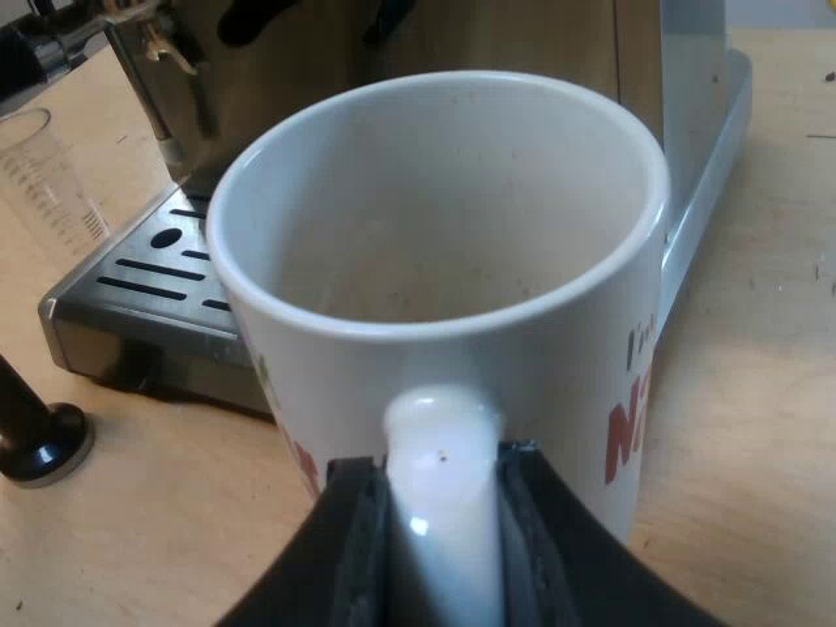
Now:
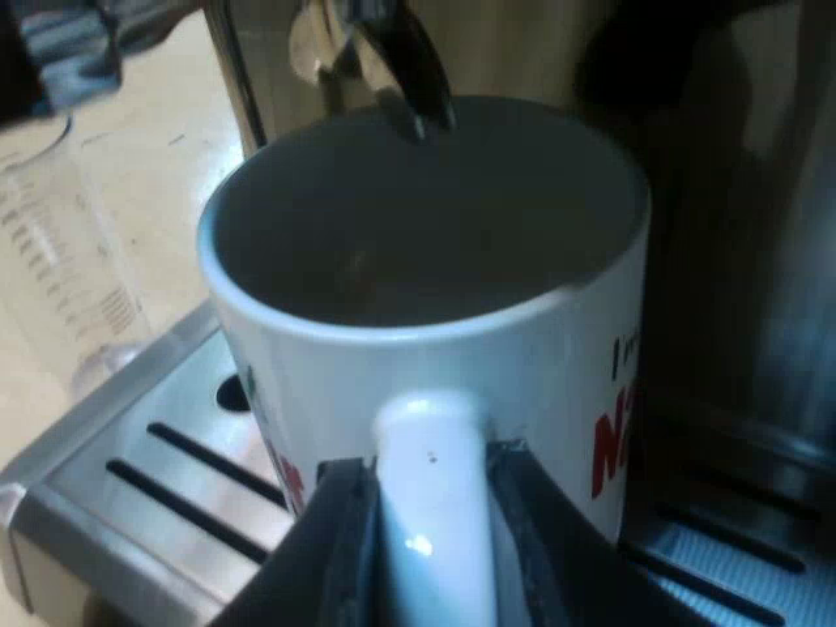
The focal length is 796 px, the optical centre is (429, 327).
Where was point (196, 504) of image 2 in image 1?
[145, 289]
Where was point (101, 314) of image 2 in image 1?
[84, 227]
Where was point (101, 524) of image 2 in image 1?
[98, 305]
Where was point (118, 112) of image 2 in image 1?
[78, 130]
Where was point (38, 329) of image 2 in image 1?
[49, 241]
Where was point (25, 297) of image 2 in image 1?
[39, 220]
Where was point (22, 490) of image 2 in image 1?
[54, 300]
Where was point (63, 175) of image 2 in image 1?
[50, 143]
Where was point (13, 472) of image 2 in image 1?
[49, 294]
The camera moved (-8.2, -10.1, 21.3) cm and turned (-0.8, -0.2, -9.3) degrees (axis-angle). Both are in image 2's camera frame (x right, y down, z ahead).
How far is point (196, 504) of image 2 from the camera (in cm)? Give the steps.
Match in image 1: (145, 289)
Lens distortion: small
Without the rotation = (145, 289) rotated by (0.8, 0.2, 9.3) degrees = (159, 233)
Disparity in y = 233 - 504 = -271 px
Pixels from centre = 233 - 327 = -94 px
Depth = (focal length · move down - pixels from centre · move ahead) / disparity = (796 · (-10.1) - (-94) · 21.3) / (-271) = (-8039.6 - (-2002.2)) / (-271) = -6037.4 / (-271) = 22.3 cm
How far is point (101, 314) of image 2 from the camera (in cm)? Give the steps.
Match in image 1: (84, 227)
Lens distortion: small
Without the rotation = (84, 227) rotated by (0.8, 0.2, 9.3) degrees = (108, 162)
Disparity in y = 162 - 314 = -152 px
Pixels from centre = 162 - 327 = -165 px
Depth = (focal length · move down - pixels from centre · move ahead) / disparity = (796 · (-10.1) - (-165) · 21.3) / (-152) = (-8039.6 - (-3514.5)) / (-152) = -4525.1 / (-152) = 29.8 cm
